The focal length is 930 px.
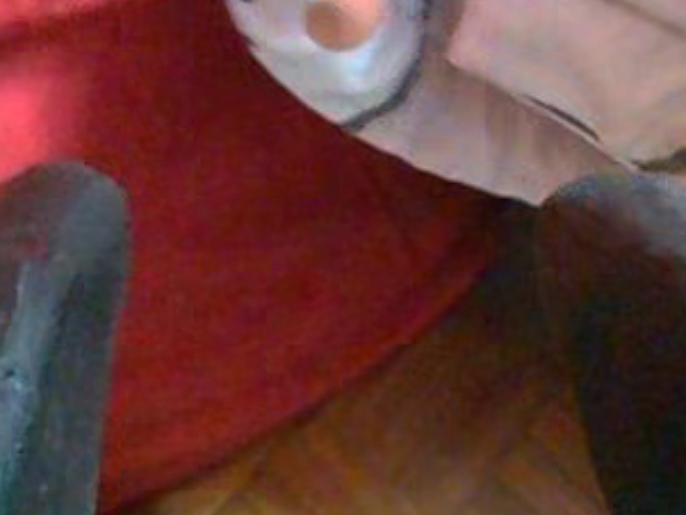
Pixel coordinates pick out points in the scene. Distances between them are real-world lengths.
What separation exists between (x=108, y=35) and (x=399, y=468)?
435 mm

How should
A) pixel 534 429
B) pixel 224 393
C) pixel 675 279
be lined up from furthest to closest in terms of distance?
pixel 534 429 → pixel 224 393 → pixel 675 279

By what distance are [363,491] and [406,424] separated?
5.4 cm

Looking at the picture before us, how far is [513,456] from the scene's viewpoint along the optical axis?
657 millimetres

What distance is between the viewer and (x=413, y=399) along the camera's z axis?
0.669 metres

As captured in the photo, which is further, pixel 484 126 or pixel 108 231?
pixel 484 126

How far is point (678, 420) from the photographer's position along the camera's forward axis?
7.8 cm

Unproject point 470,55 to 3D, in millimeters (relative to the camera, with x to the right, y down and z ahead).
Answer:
(42, -68, 305)

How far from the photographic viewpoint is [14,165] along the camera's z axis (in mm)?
316

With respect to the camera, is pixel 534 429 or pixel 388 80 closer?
pixel 388 80

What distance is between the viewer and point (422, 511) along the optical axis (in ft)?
2.126

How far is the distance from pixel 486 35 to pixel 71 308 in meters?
0.250

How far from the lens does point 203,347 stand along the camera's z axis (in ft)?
1.684

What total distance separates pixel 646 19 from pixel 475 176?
0.345 ft

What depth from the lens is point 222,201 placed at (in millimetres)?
414

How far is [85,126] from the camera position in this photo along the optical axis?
325 mm

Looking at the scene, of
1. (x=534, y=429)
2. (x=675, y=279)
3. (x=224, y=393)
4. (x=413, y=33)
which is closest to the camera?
(x=675, y=279)

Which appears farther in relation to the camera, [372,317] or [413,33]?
[372,317]

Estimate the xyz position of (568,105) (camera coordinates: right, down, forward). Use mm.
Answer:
(74, -51, 305)

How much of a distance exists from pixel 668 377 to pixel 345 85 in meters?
0.251

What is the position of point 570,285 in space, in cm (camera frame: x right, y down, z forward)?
(2.4, 0.3, 9.9)

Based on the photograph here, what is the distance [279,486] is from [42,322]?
0.606 m

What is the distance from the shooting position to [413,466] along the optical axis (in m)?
0.656
